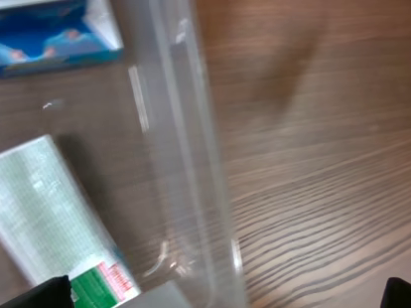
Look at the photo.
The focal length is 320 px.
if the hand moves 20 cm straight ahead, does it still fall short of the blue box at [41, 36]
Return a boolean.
False
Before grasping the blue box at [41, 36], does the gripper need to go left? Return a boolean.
True
